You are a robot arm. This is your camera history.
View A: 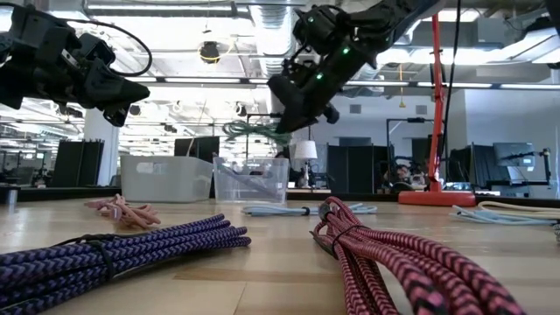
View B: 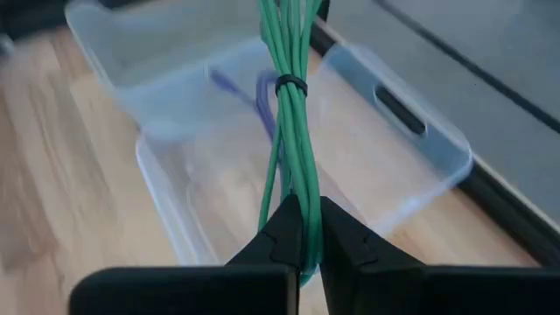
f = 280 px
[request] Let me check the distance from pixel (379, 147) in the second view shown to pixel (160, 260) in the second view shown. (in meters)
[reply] 0.220
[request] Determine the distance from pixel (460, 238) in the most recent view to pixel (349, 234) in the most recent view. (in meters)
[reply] 0.218
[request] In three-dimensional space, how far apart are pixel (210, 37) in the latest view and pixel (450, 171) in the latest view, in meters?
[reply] 0.306
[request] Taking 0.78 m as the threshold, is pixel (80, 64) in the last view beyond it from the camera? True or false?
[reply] false
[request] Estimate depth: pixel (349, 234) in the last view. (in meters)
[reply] 0.073
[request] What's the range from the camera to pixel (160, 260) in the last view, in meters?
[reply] 0.223
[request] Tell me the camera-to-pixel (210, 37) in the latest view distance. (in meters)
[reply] 0.350
